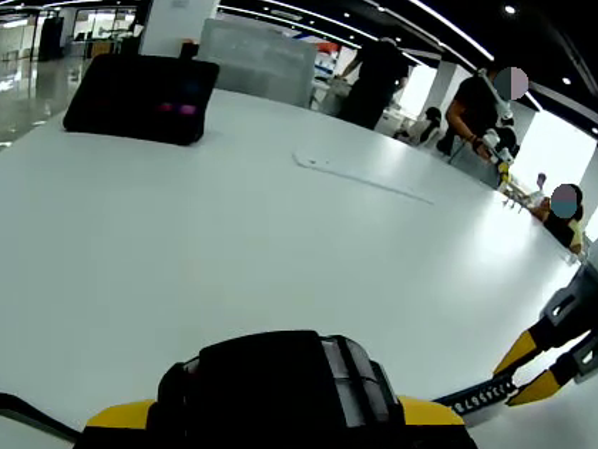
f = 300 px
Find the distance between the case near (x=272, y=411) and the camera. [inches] 2.6
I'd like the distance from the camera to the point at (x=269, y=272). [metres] 0.242
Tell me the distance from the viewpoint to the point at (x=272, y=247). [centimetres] 27.3
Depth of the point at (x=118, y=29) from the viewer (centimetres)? 386.5
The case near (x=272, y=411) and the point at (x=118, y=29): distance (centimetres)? 616.3
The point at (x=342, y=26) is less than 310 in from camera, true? yes
